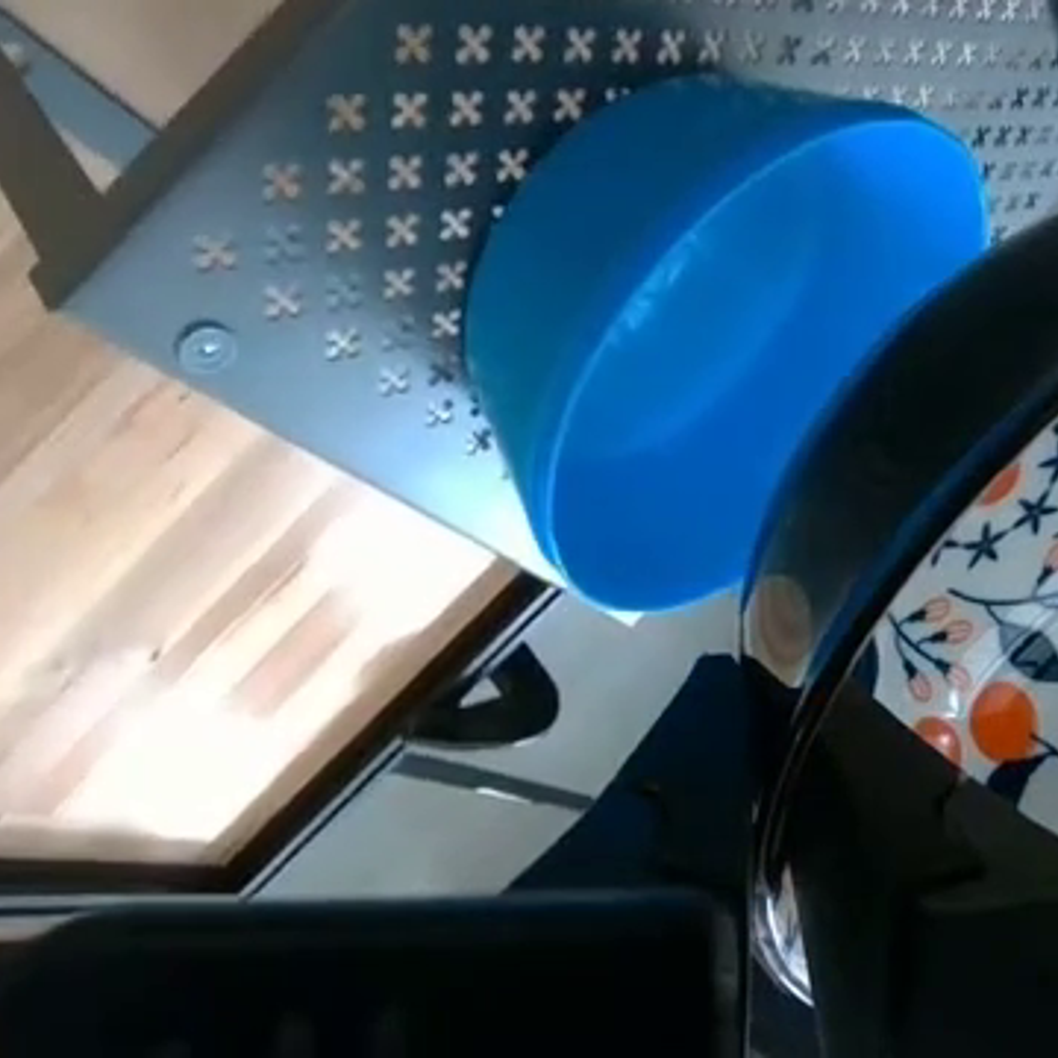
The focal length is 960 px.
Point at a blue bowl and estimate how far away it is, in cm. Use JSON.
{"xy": [742, 171], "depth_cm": 16.2}
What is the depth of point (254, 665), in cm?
43.9
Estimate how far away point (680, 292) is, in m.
0.228
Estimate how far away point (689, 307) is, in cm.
23.4
